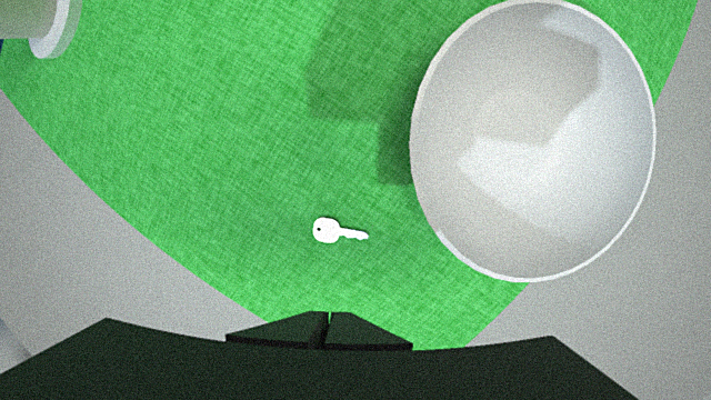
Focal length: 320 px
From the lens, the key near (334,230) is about 229 millimeters away.
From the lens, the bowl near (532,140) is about 194 millimeters away.
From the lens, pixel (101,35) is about 195 millimeters away.
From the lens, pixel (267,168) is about 222 millimeters away.
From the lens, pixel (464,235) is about 182 millimeters away.
